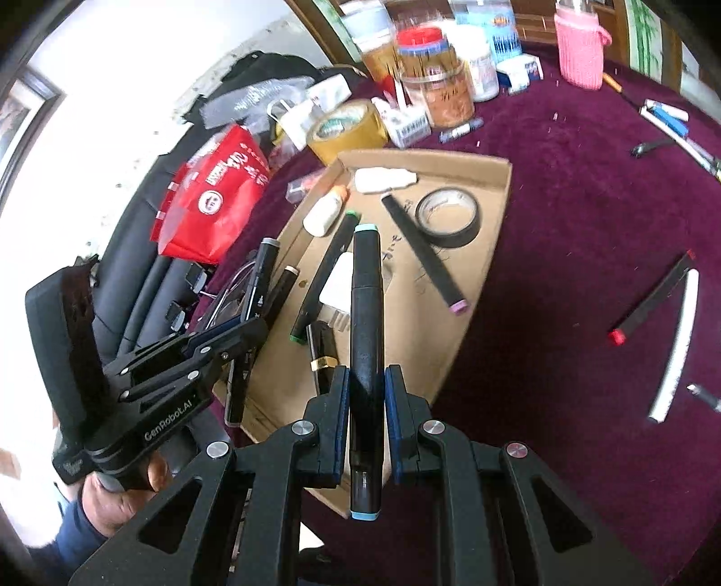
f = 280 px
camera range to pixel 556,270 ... 188 mm
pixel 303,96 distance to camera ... 849 mm
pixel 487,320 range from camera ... 202 mm
